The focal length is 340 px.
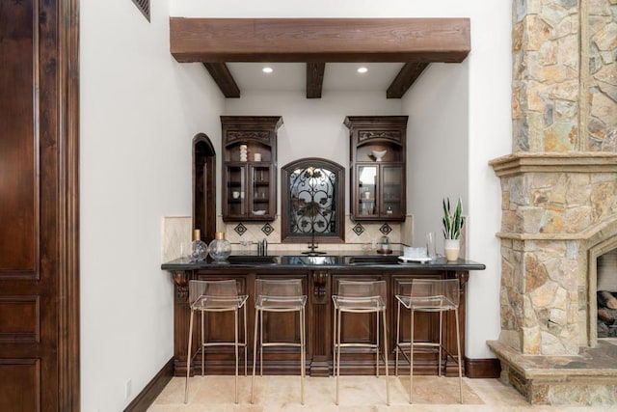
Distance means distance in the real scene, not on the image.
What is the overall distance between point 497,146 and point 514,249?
948mm

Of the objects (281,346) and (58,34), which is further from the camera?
(281,346)

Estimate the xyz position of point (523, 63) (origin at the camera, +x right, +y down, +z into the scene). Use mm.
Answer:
(1860, -1237, 2990)

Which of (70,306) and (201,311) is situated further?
(201,311)

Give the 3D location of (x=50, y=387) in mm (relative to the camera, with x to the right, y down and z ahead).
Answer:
(-1348, 947, 1803)

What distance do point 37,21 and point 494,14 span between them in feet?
11.5

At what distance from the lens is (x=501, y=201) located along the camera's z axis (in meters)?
3.18

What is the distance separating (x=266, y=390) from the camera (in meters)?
2.95

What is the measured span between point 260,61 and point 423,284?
2563mm

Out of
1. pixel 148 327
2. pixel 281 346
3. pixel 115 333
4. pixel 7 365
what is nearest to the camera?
pixel 7 365

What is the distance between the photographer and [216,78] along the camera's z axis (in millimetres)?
4602

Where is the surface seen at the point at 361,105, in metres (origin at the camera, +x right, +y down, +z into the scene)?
(0.83, -1.59, 5.48)

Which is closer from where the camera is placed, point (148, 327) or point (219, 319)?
point (148, 327)

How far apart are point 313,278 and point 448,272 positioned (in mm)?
1255

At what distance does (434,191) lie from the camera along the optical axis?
4137 millimetres

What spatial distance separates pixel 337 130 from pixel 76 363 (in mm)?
4486

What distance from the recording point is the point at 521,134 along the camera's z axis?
119 inches

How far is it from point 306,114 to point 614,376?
181 inches

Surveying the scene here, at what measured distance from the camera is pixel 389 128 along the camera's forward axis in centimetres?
518

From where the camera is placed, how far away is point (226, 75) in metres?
4.52

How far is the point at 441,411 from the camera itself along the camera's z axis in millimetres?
2658

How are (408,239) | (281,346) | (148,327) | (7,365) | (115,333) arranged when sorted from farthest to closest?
(408,239) → (281,346) → (148,327) → (115,333) → (7,365)

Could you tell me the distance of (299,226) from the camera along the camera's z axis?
549 centimetres
